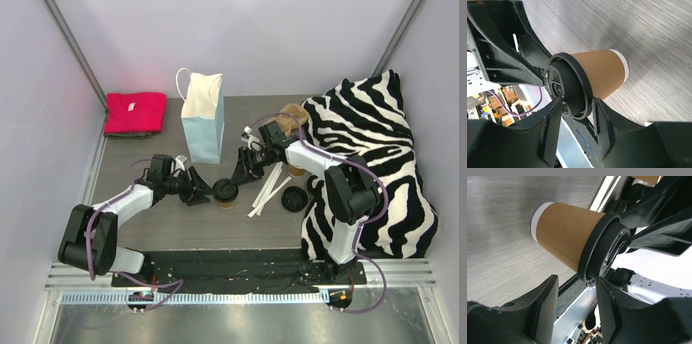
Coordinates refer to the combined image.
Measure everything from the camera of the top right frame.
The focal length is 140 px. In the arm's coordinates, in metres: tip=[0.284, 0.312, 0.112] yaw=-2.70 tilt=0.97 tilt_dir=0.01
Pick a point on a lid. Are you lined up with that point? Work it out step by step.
Lid: at (572, 87)
Going straight down, the gripper lands at: (577, 100)
Gap right in the picture ≈ -0.005 m
Gap up in the picture ≈ 0.016 m
Picture right, in the arm's axes = (cos(yaw), sin(yaw)) = (cos(-2.70), sin(-2.70)) = (-0.904, -0.427)
Picture up, in the arm's axes = (-sin(yaw), cos(yaw)) = (0.427, -0.904)
Move = gap right * picture right + gap up * picture up = -0.005 * (-0.904, -0.427) + 0.016 * (0.427, -0.904) = (0.011, -0.012) m
Goal = tip + move = (0.284, 0.312) + (0.011, -0.012) = (0.295, 0.300) m
Distance to move = sqrt(0.011^2 + (-0.012)^2) = 0.016 m
Lined up (within 0.02 m)? 0.016 < 0.02, so yes
